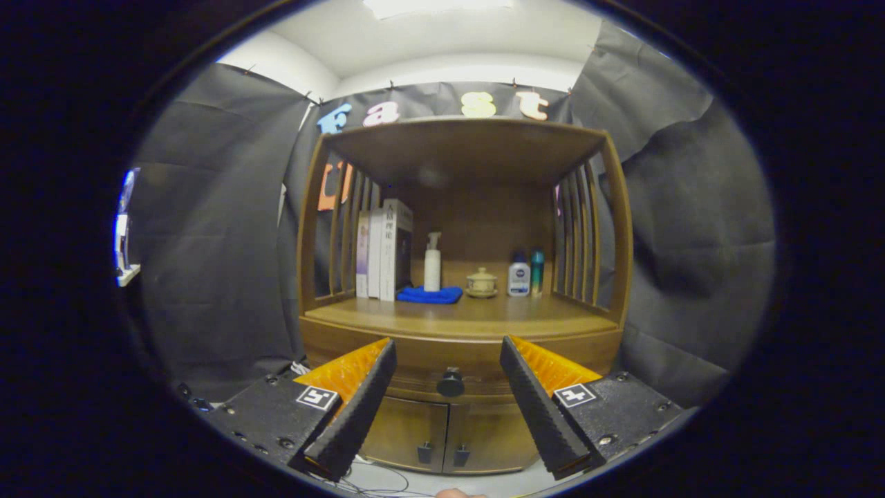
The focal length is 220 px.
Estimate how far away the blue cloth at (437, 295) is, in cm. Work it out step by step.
Physical size ≈ 16.1 cm
Edges: (397, 295), (461, 295)
Size in pixels = 461 − 397 = 64 px
Depth = focal length × physical size ÷ size in pixels = 220 × 16.1 ÷ 64 = 55.3 cm
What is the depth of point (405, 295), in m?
0.539
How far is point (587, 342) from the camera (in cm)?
24.6
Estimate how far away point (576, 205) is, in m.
0.493
